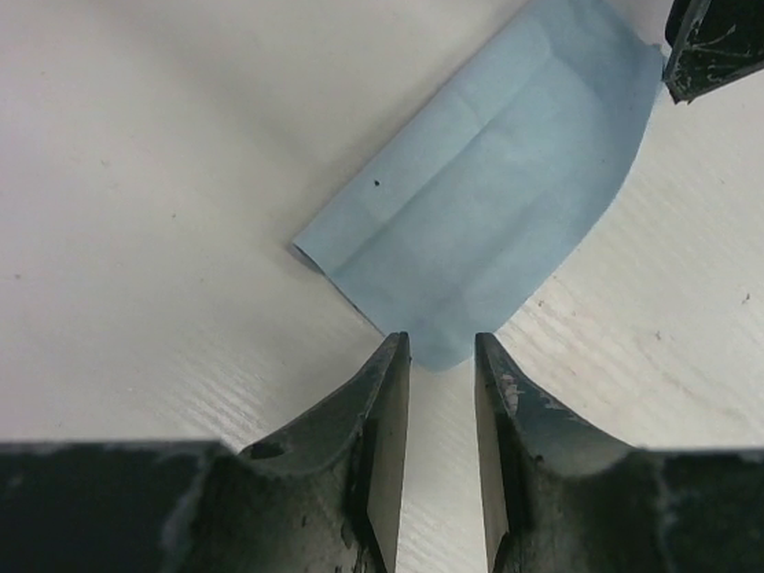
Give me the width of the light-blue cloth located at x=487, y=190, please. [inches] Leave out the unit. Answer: 2.7
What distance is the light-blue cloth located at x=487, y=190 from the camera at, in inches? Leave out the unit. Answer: 6.9
